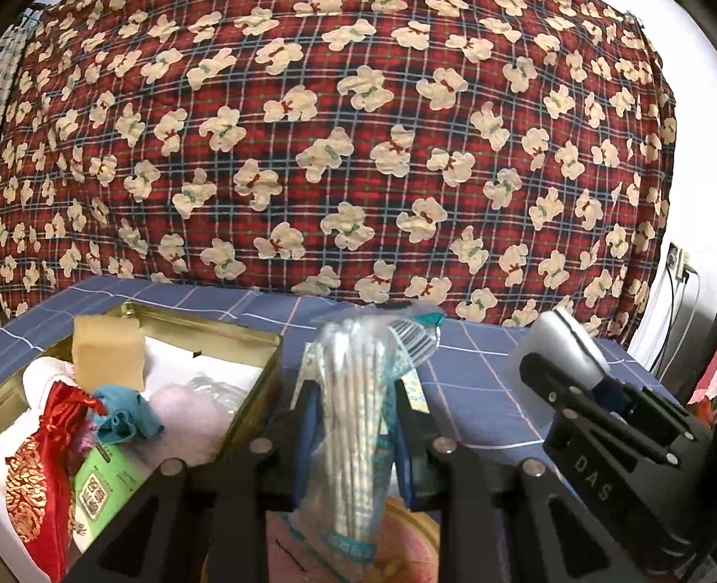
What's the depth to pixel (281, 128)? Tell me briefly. 36.0 centimeters or so.
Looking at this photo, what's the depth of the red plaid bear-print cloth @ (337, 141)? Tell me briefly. Roughly 37.5 centimeters from the viewpoint.
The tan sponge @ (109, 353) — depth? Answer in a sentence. I'd say 16.2 centimeters.
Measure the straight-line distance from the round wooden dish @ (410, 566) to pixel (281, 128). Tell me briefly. Around 45.5 centimeters, point to point.
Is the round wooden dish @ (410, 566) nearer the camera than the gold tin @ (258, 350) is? Yes.
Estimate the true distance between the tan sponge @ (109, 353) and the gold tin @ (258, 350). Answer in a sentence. It comes to 13.4 centimeters.
